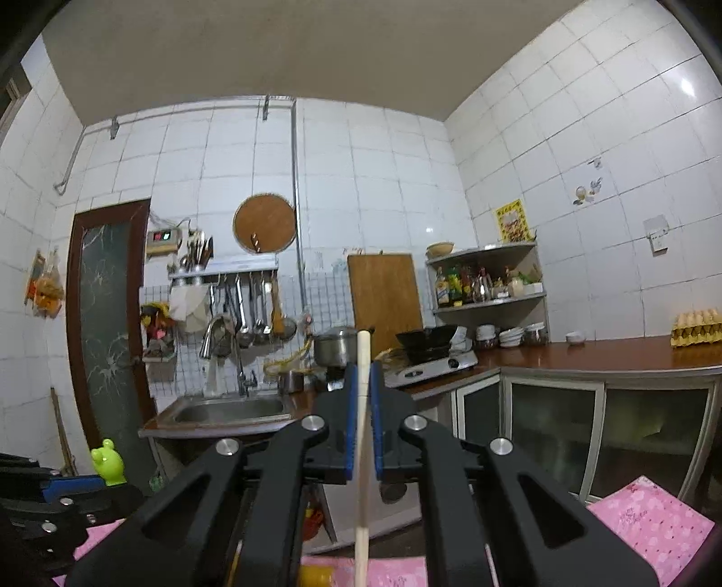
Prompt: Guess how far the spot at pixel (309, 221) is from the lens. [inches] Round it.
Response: Approx. 61 inches

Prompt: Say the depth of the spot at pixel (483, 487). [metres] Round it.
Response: Approx. 0.06 metres

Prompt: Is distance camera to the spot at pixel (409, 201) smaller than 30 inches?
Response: No

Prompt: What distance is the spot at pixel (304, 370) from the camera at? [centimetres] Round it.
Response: Approx. 136 centimetres

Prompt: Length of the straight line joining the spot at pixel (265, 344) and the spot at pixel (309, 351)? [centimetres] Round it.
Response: Approx. 24 centimetres

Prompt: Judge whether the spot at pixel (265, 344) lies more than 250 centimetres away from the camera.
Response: No

